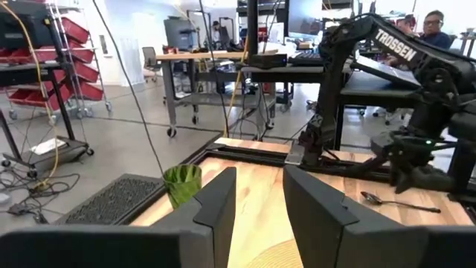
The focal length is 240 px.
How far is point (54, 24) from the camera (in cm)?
219.7
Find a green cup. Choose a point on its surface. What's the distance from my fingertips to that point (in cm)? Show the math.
Where the fingertips would meet: at (262, 178), depth ≈ 11.0 cm
Green cup: at (182, 176), depth ≈ 58.7 cm
Ahead = object depth - fingertip depth = 58.7 - 11.0 = 47.7 cm
Right of the fingertips ≈ -15.0 cm
Down from the fingertips ≈ 7.7 cm
Distance = √(ahead² + right² + down²) = √(47.7² + (-15.0)² + 7.7²) = 50.6 cm
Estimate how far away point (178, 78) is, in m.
3.720
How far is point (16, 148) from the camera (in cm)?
247.9
